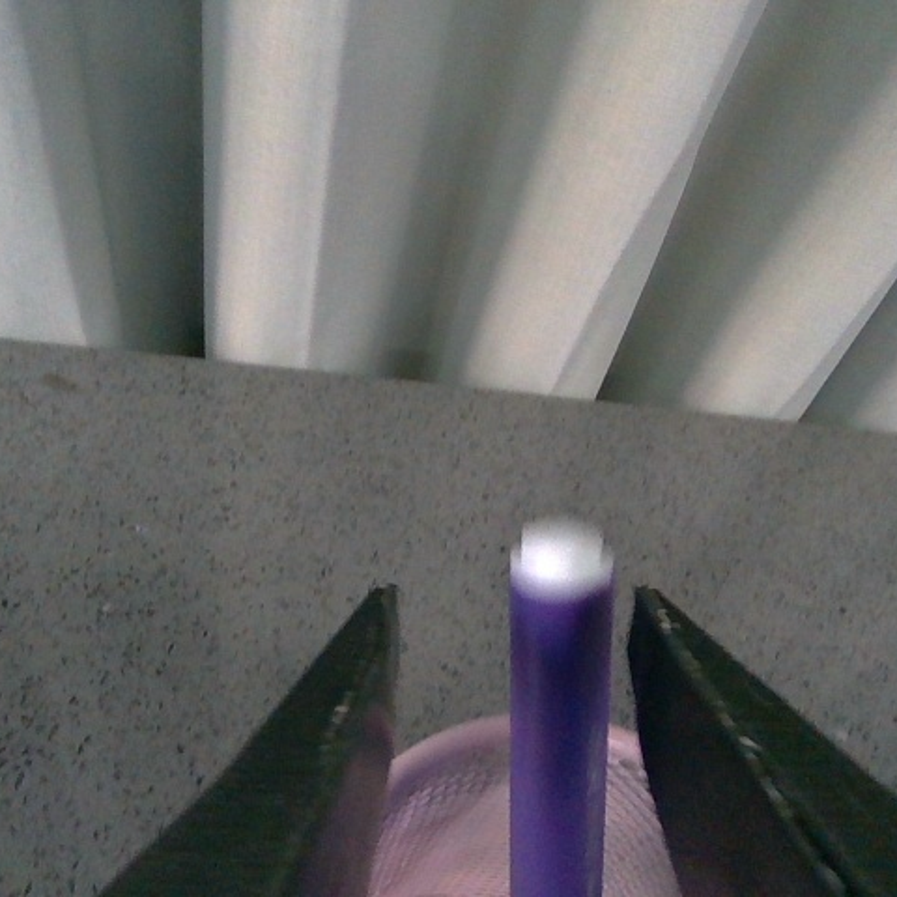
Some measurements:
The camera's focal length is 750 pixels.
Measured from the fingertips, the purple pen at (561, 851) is 3 centimeters away.
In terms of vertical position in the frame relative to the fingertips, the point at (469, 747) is further down.
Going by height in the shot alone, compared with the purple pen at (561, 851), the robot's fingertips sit higher.
